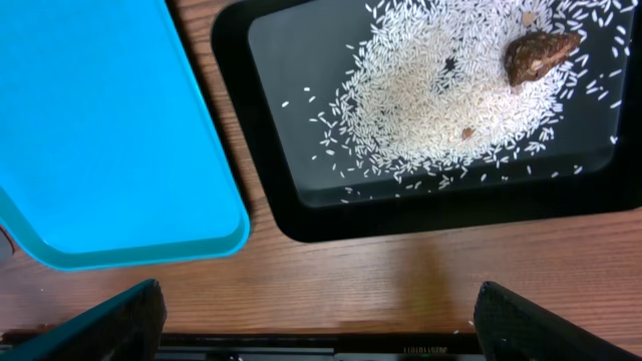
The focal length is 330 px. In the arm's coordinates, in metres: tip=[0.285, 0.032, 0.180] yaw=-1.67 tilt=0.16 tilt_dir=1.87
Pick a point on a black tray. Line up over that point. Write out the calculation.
Black tray: pixel (304, 190)
Spot straight below the gripper: (354, 113)
Error right in the picture: about -0.042 m
Error up in the picture: about -0.074 m
Picture right, in the arm's axes = (cos(yaw), sin(yaw)) = (cos(-1.67), sin(-1.67)) = (-0.099, -0.995)
Picture up, in the arm's axes = (-sin(yaw), cos(yaw)) = (0.995, -0.099)
Move = error right * picture right + error up * picture up = -0.042 * (-0.099, -0.995) + (-0.074) * (0.995, -0.099) = (-0.069, 0.049) m
New position = tip + move = (0.285, 0.032) + (-0.069, 0.049) = (0.216, 0.081) m
Distance to move = sqrt((-0.069)^2 + 0.049^2) = 0.085 m
Lined up to begin with (within 0.02 m)? 0.085 >= 0.02, so no
